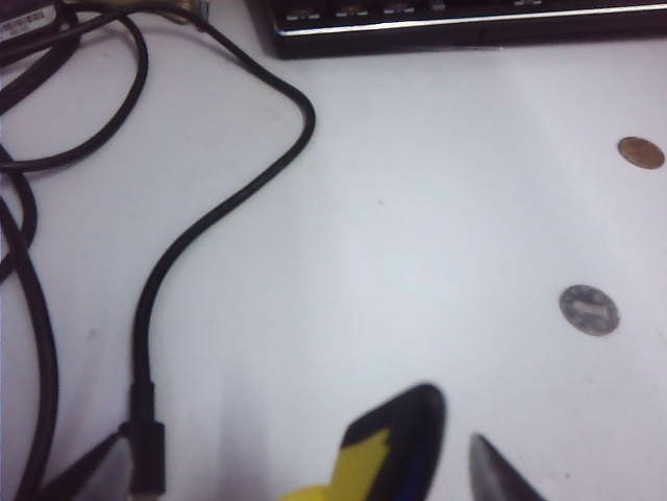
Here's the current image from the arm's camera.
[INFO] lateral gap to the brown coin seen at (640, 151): 14.1 cm right
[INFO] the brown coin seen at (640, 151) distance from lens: 21.2 cm
